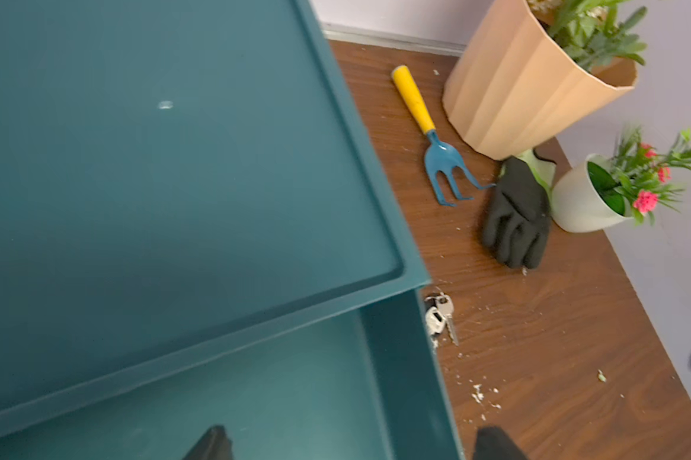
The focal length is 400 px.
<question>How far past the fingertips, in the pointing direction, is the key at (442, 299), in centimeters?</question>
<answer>30.1 cm.</answer>
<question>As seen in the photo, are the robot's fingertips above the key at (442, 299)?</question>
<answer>No.</answer>
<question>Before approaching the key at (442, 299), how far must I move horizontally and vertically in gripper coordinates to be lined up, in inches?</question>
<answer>It's 4.1 in right and 8.1 in down.</answer>
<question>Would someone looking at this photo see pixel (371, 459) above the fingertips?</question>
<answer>No.</answer>
